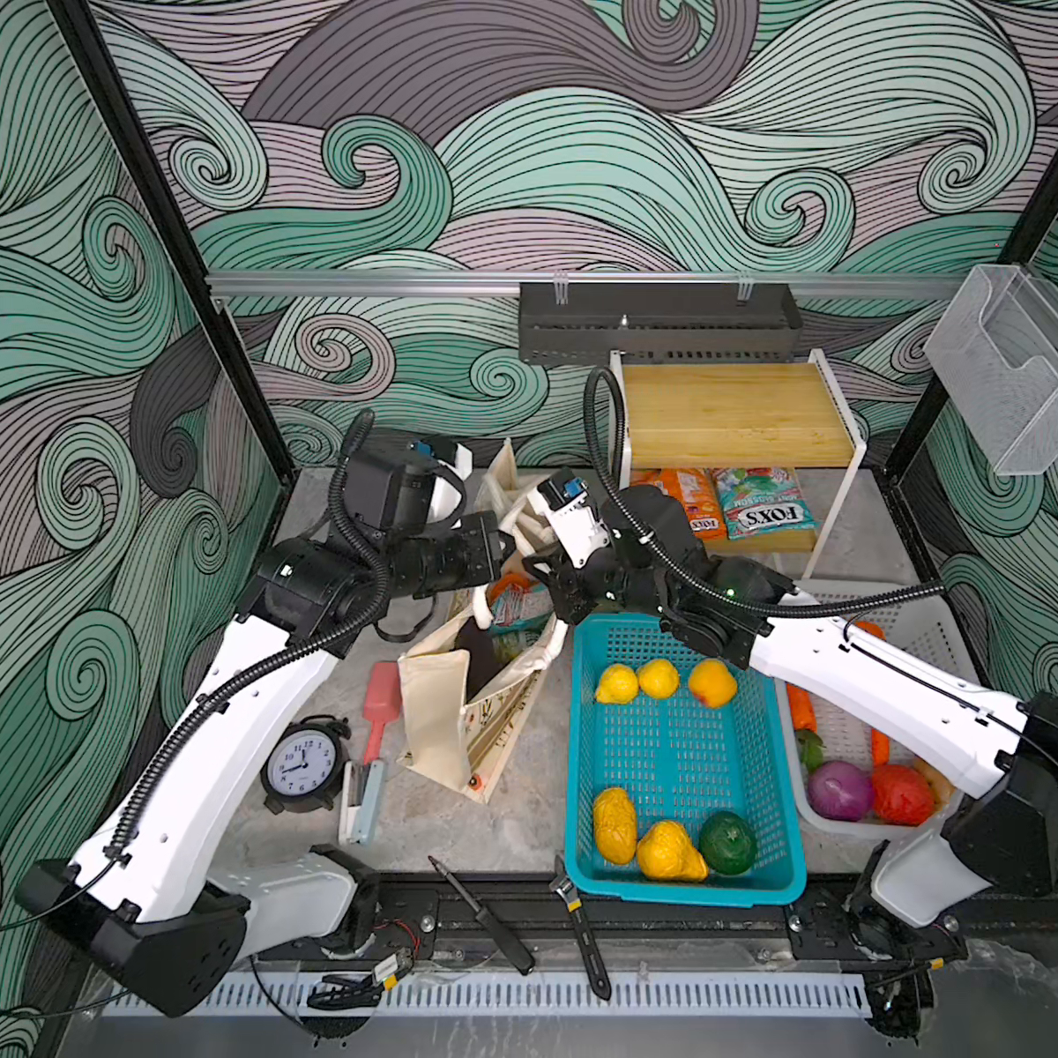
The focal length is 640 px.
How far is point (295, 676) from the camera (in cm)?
41.4
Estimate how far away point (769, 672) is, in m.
0.519
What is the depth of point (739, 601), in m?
0.515
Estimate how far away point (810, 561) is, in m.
0.925
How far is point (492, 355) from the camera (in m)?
1.093
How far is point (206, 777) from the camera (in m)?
0.395
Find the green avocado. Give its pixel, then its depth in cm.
(726, 840), 76.1 cm
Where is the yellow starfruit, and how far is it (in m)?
(616, 824), 0.777 m
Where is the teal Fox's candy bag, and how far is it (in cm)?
(756, 500), 93.0 cm
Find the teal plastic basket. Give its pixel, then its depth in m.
(746, 741), 0.863 m
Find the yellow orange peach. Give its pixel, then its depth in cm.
(712, 682), 90.3 cm
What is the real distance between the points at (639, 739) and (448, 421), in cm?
67.5
